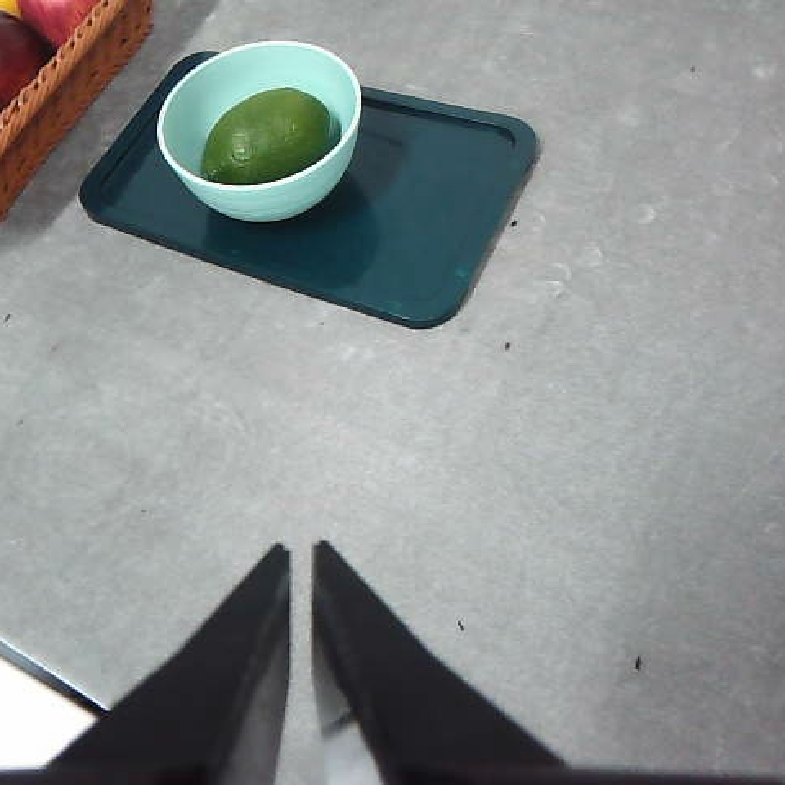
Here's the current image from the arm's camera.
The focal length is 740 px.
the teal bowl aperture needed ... 11.5 cm
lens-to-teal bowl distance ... 41.4 cm
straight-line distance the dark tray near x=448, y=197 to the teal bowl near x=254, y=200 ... 12.3 cm
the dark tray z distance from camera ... 45.2 cm
